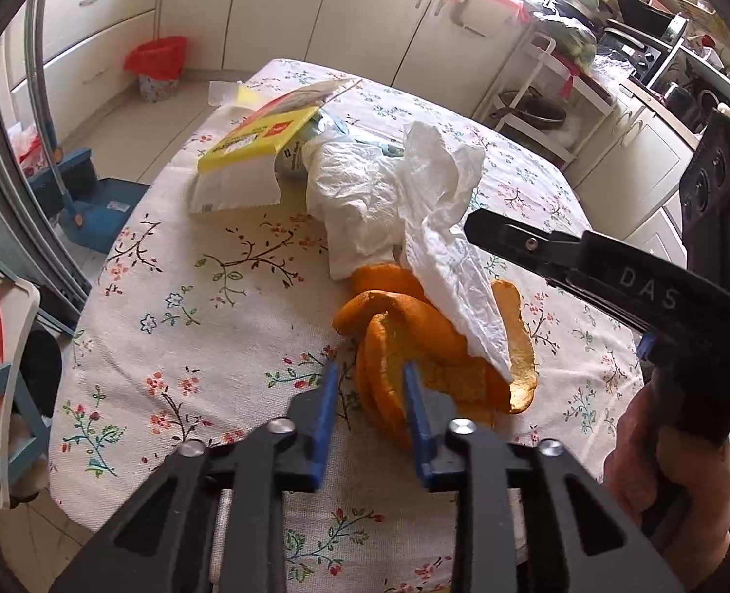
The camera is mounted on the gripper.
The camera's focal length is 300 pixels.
| point (139, 135) distance from viewpoint | 69.7 cm |
| point (442, 316) distance to camera | 12.6 cm |
| estimated depth of point (165, 215) | 14.9 cm |
| lens-to-point (554, 205) distance | 32.3 cm |
| point (205, 105) depth (from camera) | 85.5 cm |
| estimated 3D distance, point (165, 215) to point (312, 201) | 9.3 cm |
| larger camera distance point (585, 352) or point (312, 201) | point (585, 352) |
